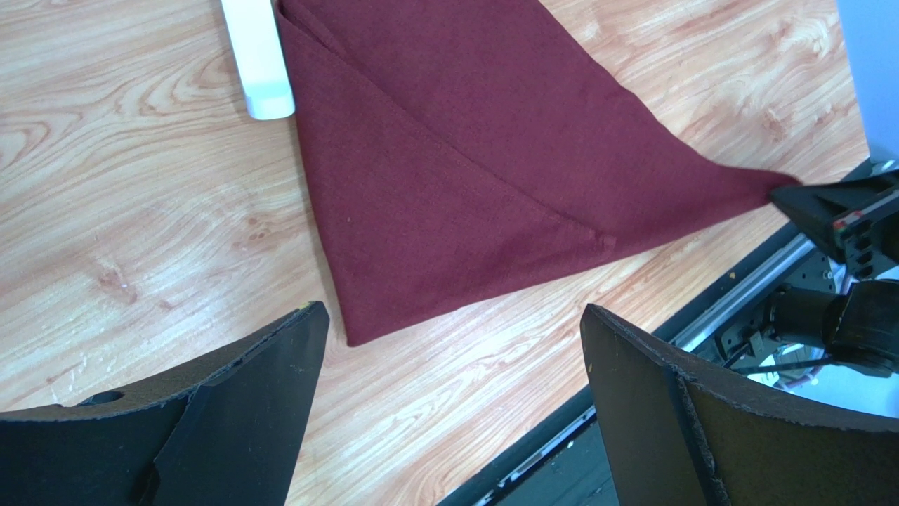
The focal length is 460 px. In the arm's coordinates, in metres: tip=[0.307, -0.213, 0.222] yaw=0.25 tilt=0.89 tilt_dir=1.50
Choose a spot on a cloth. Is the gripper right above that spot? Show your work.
Cloth: at (501, 174)
Going straight down, the gripper lands at: (353, 269)
Error right in the image ~ 0.122 m
Error up in the image ~ 0.079 m
Image right, in the arm's axes = (cos(yaw), sin(yaw)) = (cos(0.25), sin(0.25)) = (0.969, 0.247)
Image up, in the arm's axes = (-sin(yaw), cos(yaw)) = (-0.247, 0.969)
Move = error right * image right + error up * image up = 0.122 * (0.969, 0.247) + 0.079 * (-0.247, 0.969) = (0.099, 0.107) m
Goal = tip + move = (0.307, -0.213) + (0.099, 0.107) = (0.406, -0.106) m
Length of the move = sqrt(0.099**2 + 0.107**2) = 0.146 m
Lined up (within 0.02 m)? 0.146 >= 0.02, so no
